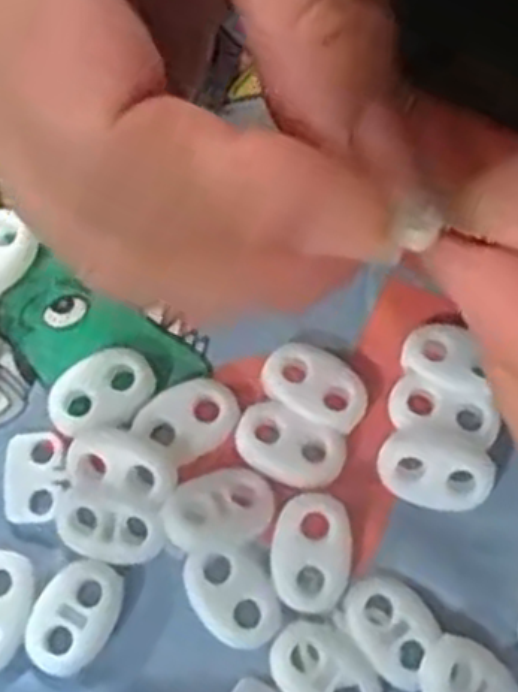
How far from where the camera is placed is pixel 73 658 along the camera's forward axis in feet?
0.652

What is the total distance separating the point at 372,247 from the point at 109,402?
8.6 centimetres

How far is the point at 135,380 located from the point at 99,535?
32mm

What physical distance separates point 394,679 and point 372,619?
0.011 meters

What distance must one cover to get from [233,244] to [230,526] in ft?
0.244

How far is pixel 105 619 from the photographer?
0.660 feet

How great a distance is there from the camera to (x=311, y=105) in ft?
0.478

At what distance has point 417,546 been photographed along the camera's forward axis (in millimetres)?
207

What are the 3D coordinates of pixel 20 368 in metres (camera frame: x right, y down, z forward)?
(-0.050, 0.005, 0.220)

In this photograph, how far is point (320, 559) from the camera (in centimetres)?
20.0

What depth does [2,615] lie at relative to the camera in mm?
201

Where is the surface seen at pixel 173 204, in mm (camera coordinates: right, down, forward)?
(-11, -19, 137)

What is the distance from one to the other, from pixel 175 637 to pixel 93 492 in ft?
0.107

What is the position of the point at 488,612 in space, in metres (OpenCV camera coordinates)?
(0.044, 0.051, 0.205)

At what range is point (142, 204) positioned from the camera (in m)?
0.136

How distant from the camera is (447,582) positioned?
0.674 ft

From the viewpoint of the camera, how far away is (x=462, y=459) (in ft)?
0.675
